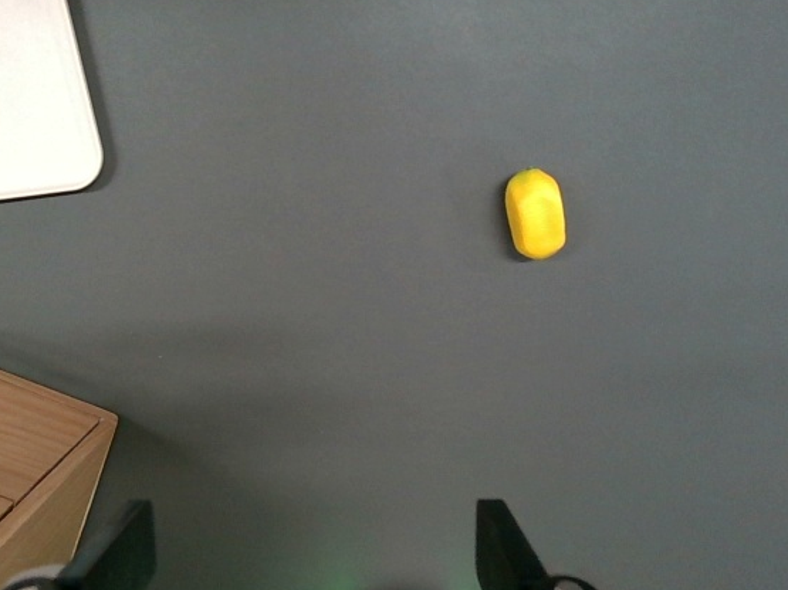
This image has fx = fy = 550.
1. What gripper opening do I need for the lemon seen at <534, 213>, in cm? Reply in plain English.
Just about 5.0 centimeters.
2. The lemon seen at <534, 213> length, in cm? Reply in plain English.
Around 7.9 centimeters, longest side.
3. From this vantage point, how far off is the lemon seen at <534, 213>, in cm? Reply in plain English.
I'd estimate 47.6 centimeters.
